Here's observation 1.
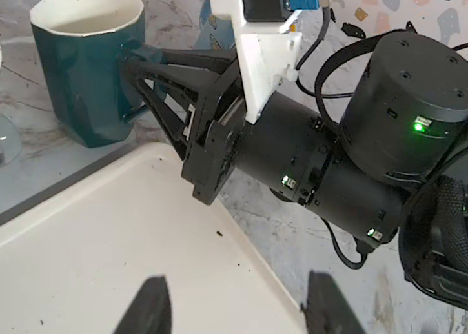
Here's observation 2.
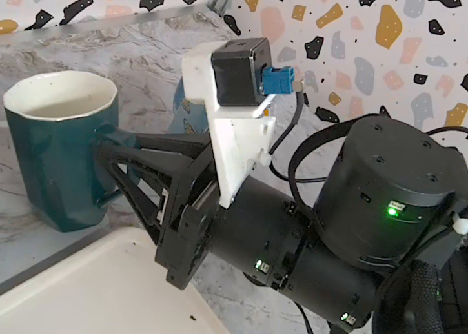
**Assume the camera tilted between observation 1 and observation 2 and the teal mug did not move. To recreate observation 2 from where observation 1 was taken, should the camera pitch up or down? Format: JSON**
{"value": "up"}

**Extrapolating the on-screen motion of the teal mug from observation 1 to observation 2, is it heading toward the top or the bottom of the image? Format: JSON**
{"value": "the bottom"}

